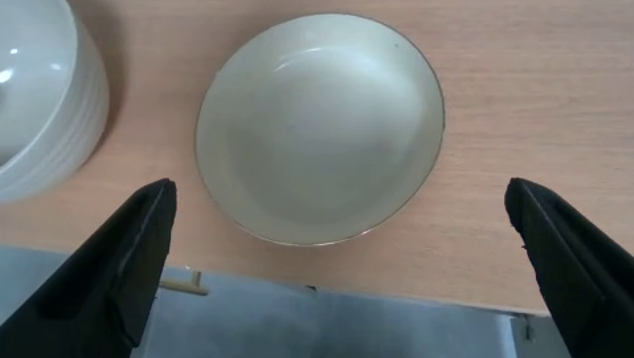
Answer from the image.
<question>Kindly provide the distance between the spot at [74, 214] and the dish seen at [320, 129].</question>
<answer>~15.7 centimetres.</answer>
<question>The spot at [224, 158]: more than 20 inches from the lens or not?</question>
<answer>No.</answer>
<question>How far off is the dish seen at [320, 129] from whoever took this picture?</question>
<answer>~24.8 centimetres.</answer>
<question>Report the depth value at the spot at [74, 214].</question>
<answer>~25.9 centimetres.</answer>
